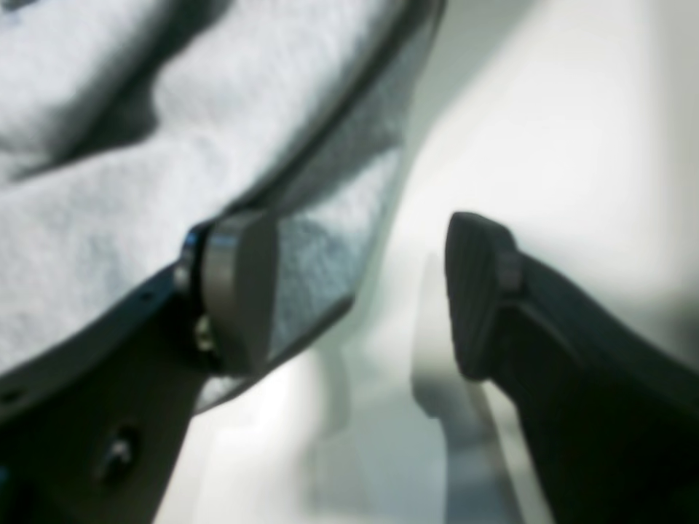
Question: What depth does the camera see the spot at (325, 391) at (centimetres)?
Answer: 14.2 centimetres

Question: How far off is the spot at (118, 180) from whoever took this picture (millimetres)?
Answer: 132 millimetres

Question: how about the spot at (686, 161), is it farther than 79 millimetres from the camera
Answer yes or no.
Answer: Yes

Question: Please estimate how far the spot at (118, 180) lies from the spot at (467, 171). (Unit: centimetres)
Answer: 11.6 centimetres

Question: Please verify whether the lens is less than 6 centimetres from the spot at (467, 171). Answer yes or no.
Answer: No

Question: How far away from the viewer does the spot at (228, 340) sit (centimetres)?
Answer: 8.5 centimetres

